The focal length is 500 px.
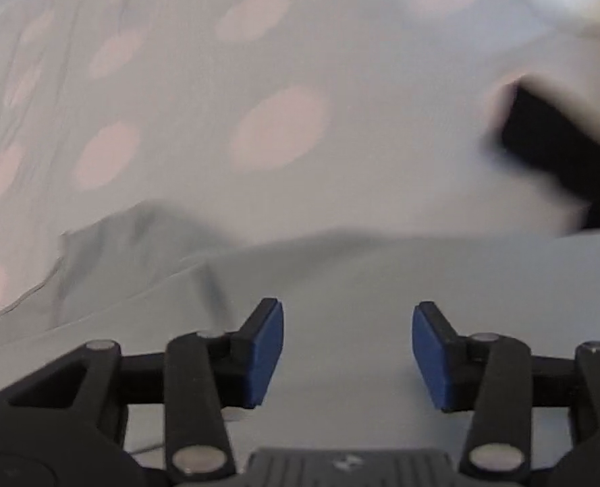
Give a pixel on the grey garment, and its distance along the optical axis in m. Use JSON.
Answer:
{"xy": [494, 299], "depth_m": 0.248}

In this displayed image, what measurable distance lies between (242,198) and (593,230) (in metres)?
0.22

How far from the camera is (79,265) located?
14.61 inches

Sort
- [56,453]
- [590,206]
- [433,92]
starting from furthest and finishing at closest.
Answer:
[433,92], [590,206], [56,453]

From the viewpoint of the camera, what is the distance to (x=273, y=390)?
0.27m

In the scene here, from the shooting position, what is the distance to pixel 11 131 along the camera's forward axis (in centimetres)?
51.0

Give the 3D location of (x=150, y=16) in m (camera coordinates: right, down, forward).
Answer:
(-0.170, -0.243, 0.495)

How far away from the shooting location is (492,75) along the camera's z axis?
0.30 m

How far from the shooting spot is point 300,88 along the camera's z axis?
0.36 meters

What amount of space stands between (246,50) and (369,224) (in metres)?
0.21

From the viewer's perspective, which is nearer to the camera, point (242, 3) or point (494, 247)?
point (494, 247)

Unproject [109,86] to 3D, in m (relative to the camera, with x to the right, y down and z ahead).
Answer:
(-0.194, -0.152, 0.462)

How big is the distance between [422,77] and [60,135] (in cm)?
35.5

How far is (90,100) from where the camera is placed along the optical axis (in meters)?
0.46

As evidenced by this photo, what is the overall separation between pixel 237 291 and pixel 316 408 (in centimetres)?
8.9

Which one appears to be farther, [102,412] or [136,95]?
[136,95]

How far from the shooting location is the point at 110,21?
0.53 meters

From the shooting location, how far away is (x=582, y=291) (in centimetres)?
21.7
